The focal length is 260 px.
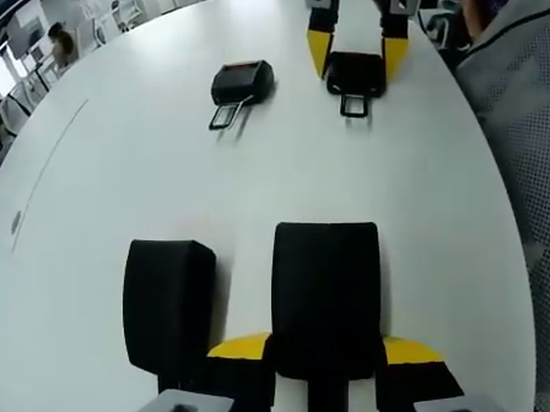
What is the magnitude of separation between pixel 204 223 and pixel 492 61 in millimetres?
298

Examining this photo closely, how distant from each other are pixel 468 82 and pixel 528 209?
0.16 meters

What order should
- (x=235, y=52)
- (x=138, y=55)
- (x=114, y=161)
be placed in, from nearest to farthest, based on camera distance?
(x=114, y=161) < (x=235, y=52) < (x=138, y=55)

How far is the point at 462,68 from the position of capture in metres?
0.21

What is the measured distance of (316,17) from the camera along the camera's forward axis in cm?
18.7

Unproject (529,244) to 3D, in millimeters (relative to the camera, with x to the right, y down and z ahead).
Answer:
(185, 29, 122)

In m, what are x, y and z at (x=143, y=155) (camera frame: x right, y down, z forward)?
(-0.125, -0.047, 0.219)

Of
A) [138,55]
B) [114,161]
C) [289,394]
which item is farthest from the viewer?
[138,55]

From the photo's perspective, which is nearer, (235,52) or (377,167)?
(377,167)

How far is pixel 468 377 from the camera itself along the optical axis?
0.301ft

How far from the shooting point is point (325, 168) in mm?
174

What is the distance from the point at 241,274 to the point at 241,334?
0.04 m

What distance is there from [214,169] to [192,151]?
0.108ft

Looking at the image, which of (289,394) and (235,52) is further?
(235,52)

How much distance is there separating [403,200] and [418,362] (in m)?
0.11

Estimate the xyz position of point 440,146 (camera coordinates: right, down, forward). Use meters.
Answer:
(0.124, -0.047, 0.167)

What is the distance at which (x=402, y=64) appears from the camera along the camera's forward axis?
22.5cm

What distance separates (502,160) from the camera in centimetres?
15.7

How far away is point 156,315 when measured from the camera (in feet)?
0.39

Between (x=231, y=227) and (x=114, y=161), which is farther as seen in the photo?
(x=114, y=161)

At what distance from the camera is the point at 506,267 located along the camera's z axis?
0.11m

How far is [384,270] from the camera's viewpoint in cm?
13.4

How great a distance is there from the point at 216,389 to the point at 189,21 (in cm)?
58.5
